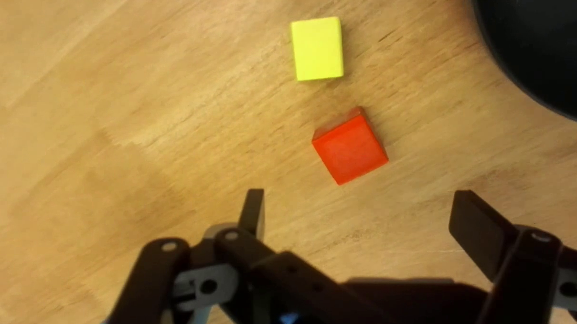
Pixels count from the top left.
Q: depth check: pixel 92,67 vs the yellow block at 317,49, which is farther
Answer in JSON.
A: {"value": "pixel 92,67"}
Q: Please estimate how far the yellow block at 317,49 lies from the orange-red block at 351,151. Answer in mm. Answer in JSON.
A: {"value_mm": 65}
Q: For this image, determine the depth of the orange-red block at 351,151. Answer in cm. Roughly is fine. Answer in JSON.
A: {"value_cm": 22}
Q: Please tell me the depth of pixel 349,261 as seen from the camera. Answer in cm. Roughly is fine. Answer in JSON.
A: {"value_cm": 28}
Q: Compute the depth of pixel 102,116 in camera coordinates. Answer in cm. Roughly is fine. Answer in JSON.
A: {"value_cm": 27}
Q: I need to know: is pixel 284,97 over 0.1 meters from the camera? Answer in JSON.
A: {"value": true}
